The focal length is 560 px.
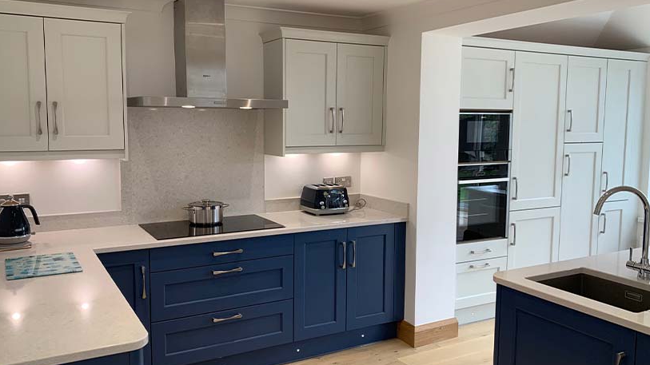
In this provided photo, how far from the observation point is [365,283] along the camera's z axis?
3.85m

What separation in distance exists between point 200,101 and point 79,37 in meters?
0.73

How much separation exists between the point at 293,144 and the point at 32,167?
5.25 ft

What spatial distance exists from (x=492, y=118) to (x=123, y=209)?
268 cm

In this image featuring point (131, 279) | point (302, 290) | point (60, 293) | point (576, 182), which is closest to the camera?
point (60, 293)

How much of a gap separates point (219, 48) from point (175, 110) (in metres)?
0.51

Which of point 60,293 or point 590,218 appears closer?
point 60,293

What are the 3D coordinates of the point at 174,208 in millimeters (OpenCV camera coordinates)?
(-997, 169, 3699)

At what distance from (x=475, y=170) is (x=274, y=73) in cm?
163

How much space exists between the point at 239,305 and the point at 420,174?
148 cm

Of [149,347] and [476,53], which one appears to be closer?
[149,347]

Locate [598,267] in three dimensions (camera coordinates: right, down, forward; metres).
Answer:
(1.27, 0.39, 2.63)

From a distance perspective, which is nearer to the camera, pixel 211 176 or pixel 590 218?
pixel 211 176

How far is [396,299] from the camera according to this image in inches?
157

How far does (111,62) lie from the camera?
3133 mm

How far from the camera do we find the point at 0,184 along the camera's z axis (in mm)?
3182

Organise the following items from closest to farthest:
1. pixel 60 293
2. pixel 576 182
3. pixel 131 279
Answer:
pixel 60 293
pixel 131 279
pixel 576 182

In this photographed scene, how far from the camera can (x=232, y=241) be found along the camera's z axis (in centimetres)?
332

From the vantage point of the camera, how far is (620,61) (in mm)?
4781

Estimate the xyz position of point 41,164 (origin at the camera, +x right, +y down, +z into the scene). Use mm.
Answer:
(-1679, -104, 3294)

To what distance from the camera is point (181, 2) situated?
11.2 feet

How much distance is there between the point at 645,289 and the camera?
2357 millimetres

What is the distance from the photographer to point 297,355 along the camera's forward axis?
3.69 meters
